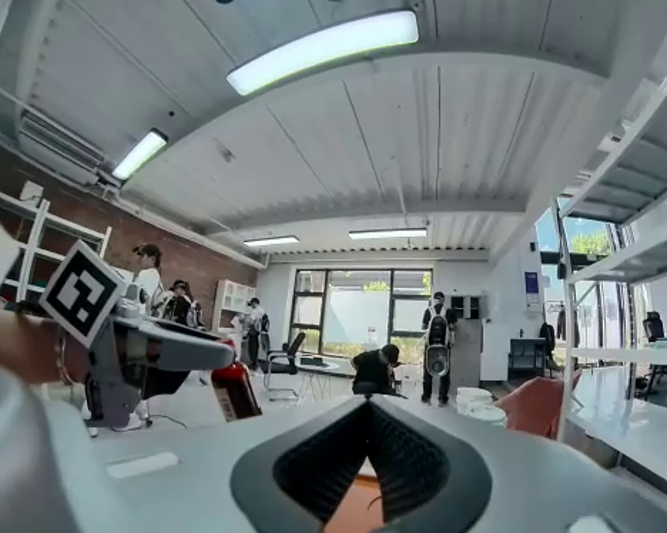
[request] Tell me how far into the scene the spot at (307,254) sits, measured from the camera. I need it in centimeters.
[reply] 497.2 centimeters
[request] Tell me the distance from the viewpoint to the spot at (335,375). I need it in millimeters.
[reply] 3927 millimeters
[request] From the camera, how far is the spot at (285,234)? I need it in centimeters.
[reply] 423.1 centimeters
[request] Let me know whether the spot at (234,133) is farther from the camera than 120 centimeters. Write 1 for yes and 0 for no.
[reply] 1
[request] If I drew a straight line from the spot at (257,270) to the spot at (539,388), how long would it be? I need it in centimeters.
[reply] 559.8 centimeters
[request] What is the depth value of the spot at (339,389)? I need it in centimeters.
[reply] 310.1 centimeters
